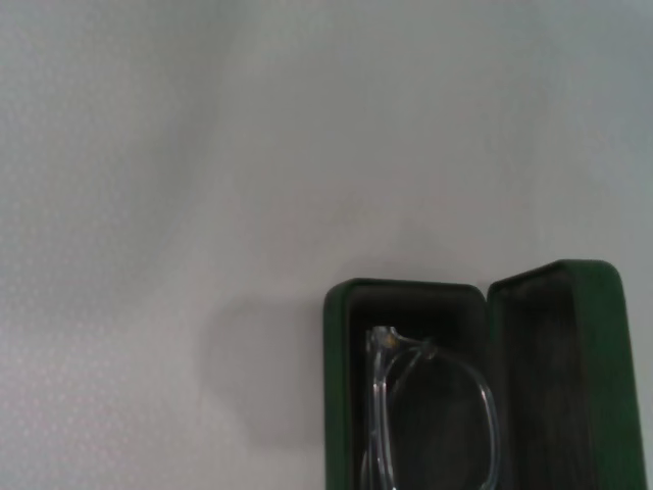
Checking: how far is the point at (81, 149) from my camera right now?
about 20 cm
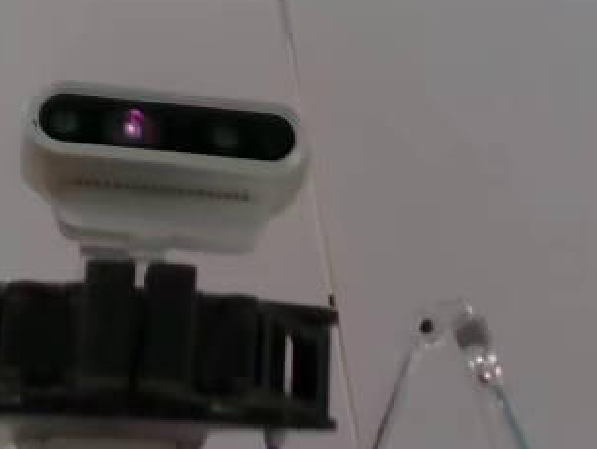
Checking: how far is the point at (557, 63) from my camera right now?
about 78 cm
